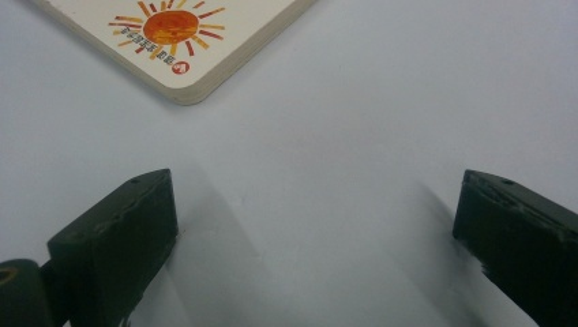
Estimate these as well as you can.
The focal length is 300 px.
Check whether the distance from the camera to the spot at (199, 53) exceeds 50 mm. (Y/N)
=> Y
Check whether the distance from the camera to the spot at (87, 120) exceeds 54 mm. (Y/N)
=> Y
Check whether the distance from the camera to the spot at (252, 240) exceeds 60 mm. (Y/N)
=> Y
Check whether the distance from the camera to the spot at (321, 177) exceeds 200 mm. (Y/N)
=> N
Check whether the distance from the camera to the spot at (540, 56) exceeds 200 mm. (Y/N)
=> N
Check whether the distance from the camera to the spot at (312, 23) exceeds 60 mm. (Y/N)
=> Y
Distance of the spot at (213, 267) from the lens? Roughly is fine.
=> 92 mm
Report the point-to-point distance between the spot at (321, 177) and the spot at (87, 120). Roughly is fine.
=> 95 mm
